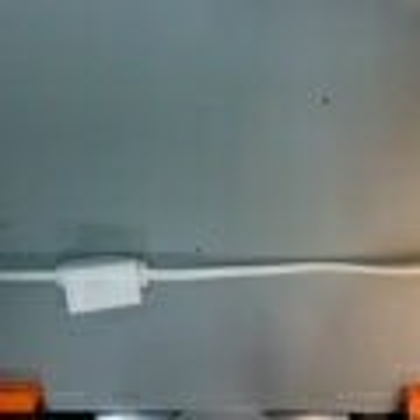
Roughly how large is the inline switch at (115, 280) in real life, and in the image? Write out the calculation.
True size ≈ 4.9 cm
Opposite edges: (65, 288), (145, 276)
Apparent size = √((145 - 65)² + (288 - 276)²) = 81 px
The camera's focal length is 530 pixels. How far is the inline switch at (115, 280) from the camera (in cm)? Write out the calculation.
Distance = focal length · true size / apparent size = 530 · 4.9 / 81 = 32.1 cm
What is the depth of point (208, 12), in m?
0.296
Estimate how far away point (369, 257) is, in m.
0.345
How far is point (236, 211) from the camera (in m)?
0.336
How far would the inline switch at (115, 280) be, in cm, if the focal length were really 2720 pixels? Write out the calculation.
Distance = focal length · true size / apparent size = 2720 · 4.9 / 81 = 164.5 cm
